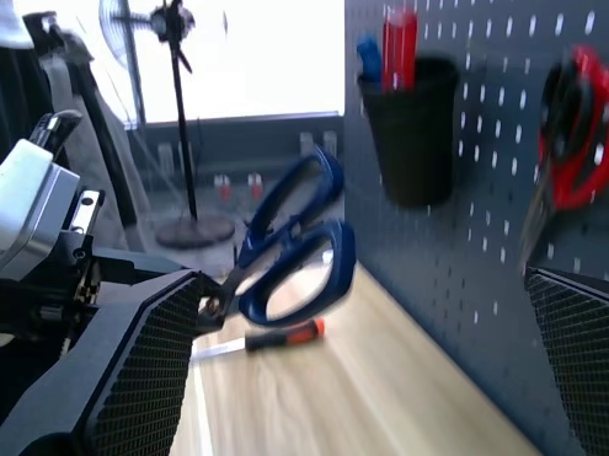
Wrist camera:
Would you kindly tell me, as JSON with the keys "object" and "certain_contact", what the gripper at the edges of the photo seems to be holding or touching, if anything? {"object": null, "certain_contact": false}
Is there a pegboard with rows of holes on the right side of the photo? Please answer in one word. Yes
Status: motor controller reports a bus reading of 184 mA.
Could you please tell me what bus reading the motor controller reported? The motor controller reported a bus reading of 184 mA.
Distance between the scissors near (x=293, y=247) and the spot at pixel (x=439, y=154) please 22.4 centimeters.
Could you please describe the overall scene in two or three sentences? The photo shows a workspace with a light wood-toned surface beside a dark pegboard, where a black container and some tools are hung. Dark gripper parts with textured pads appear at the lower edges, and a pair of blue-handled scissors is near the middle. In the blurry background there are a fan, a dark stand with a round base and a bright window-like area.
